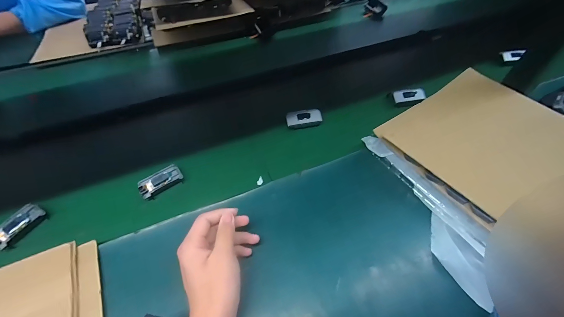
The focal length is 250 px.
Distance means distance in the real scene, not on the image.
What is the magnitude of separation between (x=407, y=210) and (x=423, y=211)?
0.083 ft

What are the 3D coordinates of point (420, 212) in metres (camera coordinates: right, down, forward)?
(0.228, 0.089, 0.410)

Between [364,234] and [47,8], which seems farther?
[47,8]

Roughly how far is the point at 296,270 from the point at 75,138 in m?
0.605

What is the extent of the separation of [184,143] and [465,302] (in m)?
0.717

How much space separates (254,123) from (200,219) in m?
0.506

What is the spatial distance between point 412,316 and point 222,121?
662 millimetres

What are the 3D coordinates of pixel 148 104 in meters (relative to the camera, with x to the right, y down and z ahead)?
(-0.367, -0.149, 0.679)

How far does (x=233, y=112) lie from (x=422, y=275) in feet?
2.094

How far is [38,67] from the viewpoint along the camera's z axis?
0.668 m

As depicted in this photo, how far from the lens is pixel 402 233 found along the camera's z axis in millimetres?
391

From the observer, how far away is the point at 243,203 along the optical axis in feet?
1.366

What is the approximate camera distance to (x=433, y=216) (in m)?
0.398

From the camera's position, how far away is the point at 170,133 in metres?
0.717

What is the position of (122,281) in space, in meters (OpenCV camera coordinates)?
(-0.223, 0.173, 0.348)

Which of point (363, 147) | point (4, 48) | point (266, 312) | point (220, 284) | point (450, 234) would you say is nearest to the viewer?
point (220, 284)

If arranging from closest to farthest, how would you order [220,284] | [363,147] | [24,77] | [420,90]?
1. [220,284]
2. [363,147]
3. [420,90]
4. [24,77]

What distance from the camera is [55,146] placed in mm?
568

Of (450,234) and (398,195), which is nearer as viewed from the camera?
(450,234)

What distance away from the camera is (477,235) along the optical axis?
37.5 cm

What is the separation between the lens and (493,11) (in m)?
1.015

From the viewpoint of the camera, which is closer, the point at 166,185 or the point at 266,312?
the point at 266,312

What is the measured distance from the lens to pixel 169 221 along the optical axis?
1.288ft
